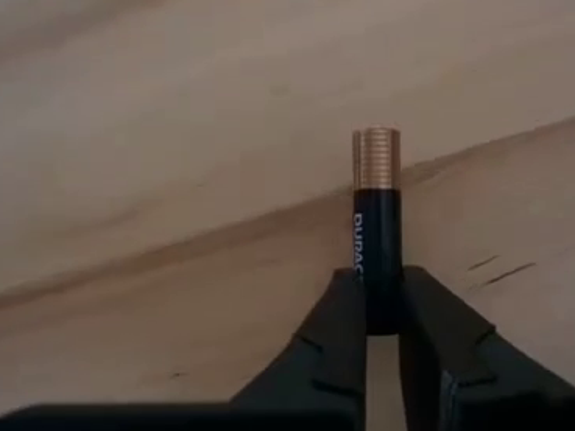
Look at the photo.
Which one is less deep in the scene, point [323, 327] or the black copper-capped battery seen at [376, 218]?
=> point [323, 327]
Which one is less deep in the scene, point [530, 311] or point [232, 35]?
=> point [530, 311]
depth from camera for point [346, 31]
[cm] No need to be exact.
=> 13
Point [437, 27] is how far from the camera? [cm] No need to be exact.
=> 13
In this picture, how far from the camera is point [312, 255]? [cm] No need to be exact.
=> 12
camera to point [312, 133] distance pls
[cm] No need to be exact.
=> 13
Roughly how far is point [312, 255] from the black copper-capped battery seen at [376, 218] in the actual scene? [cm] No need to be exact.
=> 3
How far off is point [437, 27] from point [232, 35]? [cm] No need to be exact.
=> 5
